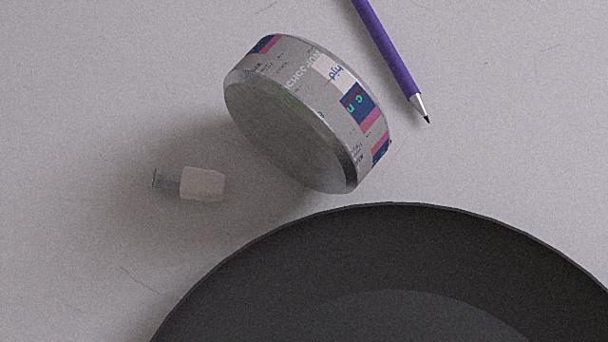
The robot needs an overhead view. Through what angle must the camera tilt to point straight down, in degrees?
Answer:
23°
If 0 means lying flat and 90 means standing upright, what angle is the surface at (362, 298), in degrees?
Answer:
0°
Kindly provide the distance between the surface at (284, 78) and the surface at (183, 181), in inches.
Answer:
3 in
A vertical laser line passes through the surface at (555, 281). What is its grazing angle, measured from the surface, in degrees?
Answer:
54°
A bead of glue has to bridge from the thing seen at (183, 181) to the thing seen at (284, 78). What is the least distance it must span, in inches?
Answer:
1 in
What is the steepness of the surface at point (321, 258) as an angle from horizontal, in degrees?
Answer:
28°
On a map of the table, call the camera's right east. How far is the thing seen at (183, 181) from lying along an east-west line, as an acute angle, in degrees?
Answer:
7°
